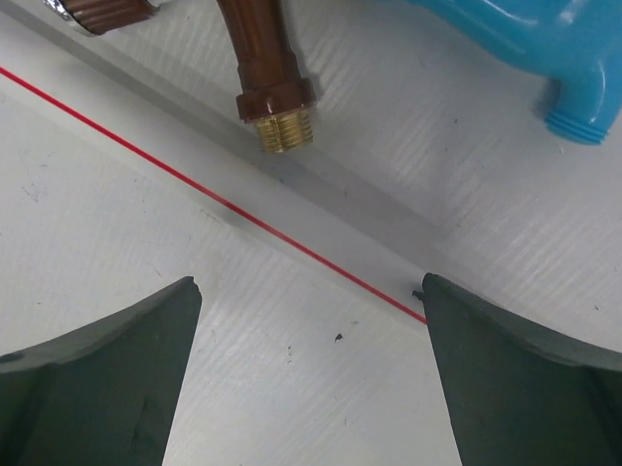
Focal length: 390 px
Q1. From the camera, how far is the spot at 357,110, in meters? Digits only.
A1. 0.149

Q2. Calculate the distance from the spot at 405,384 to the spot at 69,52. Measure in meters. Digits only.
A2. 0.213

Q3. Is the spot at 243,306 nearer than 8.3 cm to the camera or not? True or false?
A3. False.

